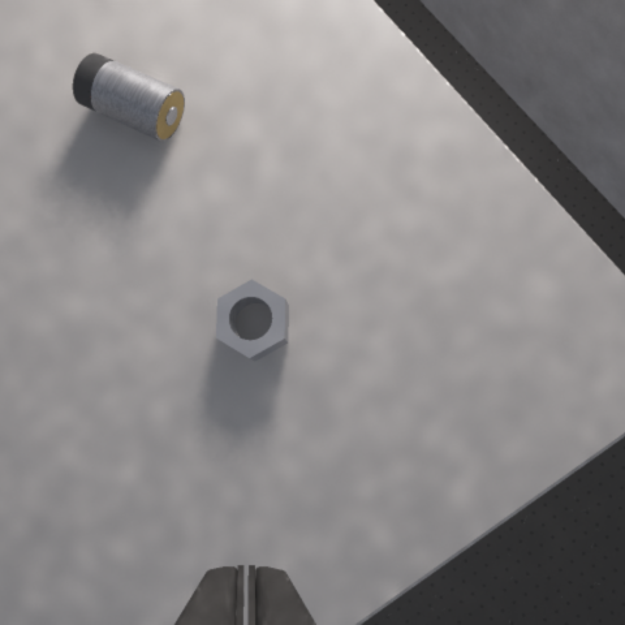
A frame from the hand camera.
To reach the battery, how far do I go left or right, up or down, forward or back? Left by 0.072m, then up by 0.112m, then forward by 0.293m.
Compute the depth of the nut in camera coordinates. 0.355m.
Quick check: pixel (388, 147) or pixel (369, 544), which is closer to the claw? Pixel (369, 544).
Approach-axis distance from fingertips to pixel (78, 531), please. 0.232m.
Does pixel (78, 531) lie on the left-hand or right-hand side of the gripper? Left.
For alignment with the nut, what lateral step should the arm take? Left by 0.004m.
